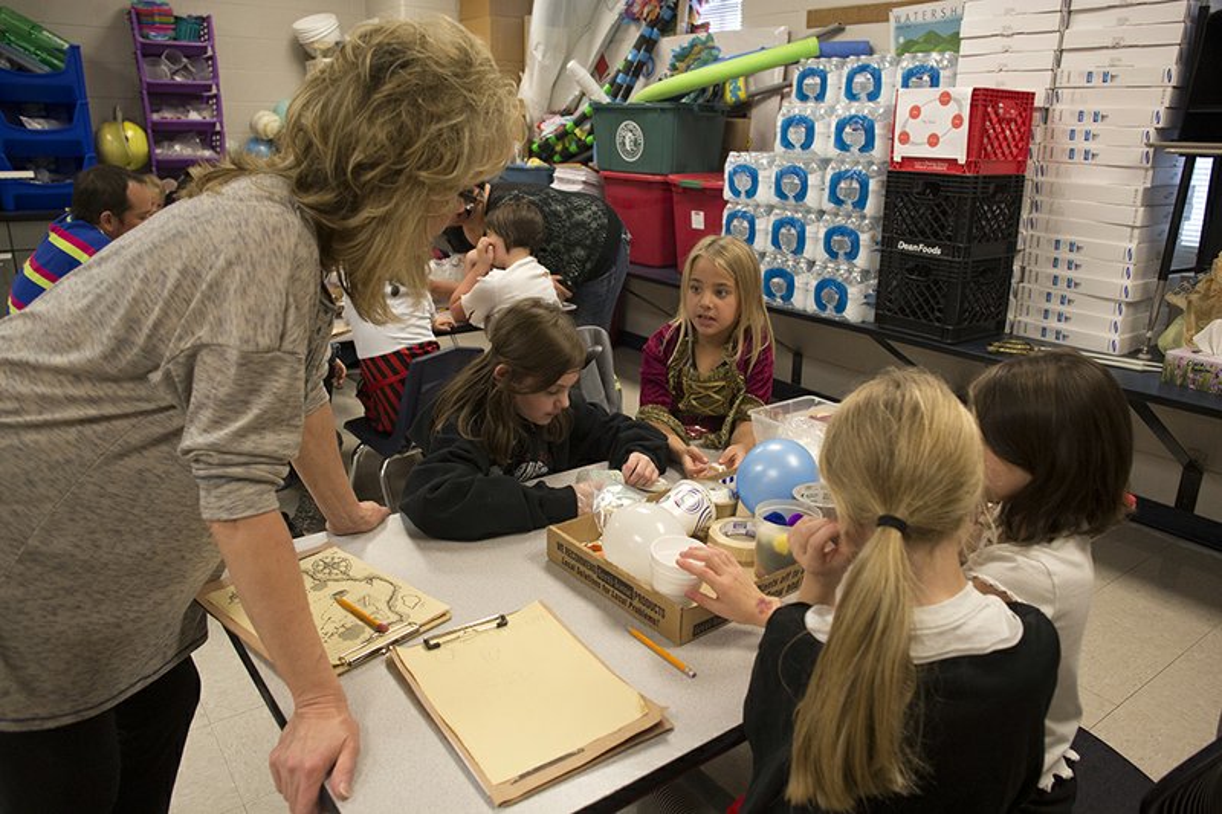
Please tell me whether the pool noodle located at (x=729, y=71) or the red plastic crate located at (x=986, y=136) is farther from the camera.
Answer: pool noodle
From where this photo was taken, how far away is the green plastic bin located at (x=659, y=138) (m)? Roughly is fine.
Answer: 3.7
Which one is closer up, the black milk crate located at (x=943, y=295) or the spot at (x=416, y=184)?
Answer: spot at (x=416, y=184)
Is the spot at (x=239, y=417) nearer to the camera than the spot at (x=840, y=75), or the other way round?
Answer: spot at (x=239, y=417)
Guess how far the cardboard box located at (x=642, y=594) is from the lens. Answer in m. Roughly is fine.
Answer: 1.5
